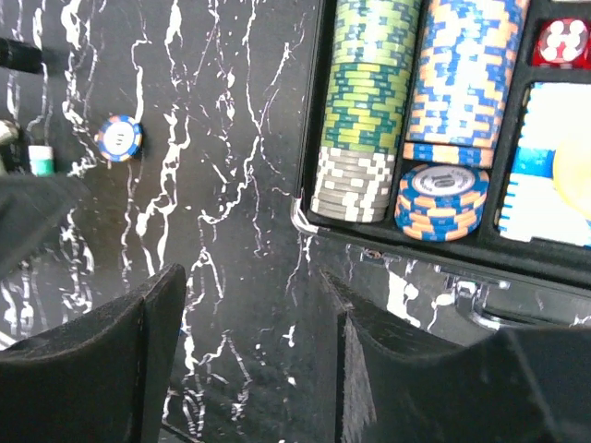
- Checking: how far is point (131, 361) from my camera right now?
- 85mm.
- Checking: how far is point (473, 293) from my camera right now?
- 196mm.
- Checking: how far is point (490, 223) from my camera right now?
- 193mm.
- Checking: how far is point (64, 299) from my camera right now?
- 409mm.
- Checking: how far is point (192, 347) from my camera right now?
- 330mm.
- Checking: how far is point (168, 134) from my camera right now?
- 309mm.
